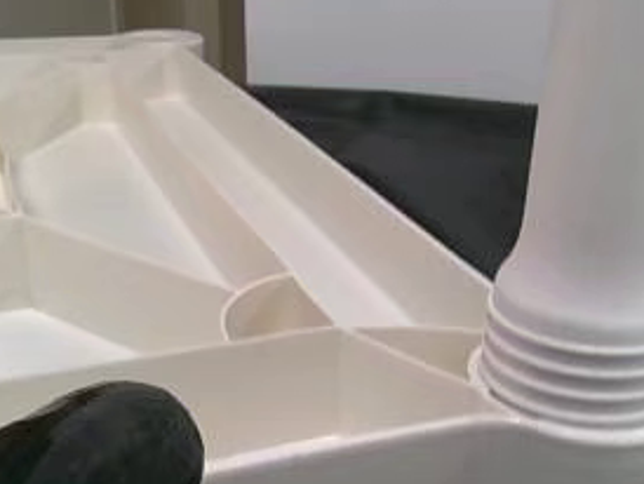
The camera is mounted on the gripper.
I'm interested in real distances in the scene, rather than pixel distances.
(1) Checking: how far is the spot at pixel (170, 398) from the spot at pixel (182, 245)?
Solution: Looks like 0.239 meters.
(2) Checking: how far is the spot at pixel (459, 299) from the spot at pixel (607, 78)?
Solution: Looks like 0.086 meters.
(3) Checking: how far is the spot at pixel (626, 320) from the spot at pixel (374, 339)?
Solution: Looks like 0.062 meters.
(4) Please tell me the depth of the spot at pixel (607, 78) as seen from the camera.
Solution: The depth is 0.168 meters.
